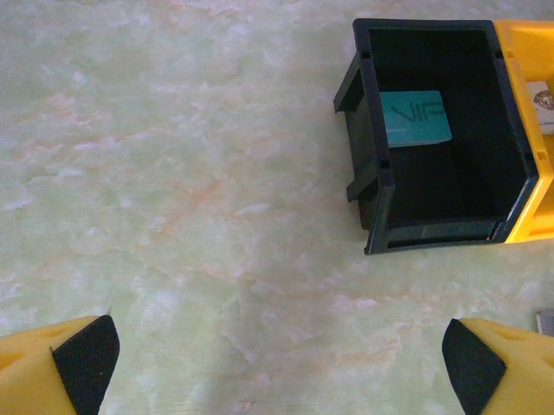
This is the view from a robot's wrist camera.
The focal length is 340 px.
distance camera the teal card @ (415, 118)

0.324 meters from the camera.

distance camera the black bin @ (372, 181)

0.247 meters from the camera.

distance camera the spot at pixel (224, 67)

0.332 meters from the camera.

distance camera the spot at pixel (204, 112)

0.317 meters from the camera.

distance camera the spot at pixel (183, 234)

0.286 meters from the camera.

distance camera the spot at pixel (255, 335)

0.270 meters from the camera.

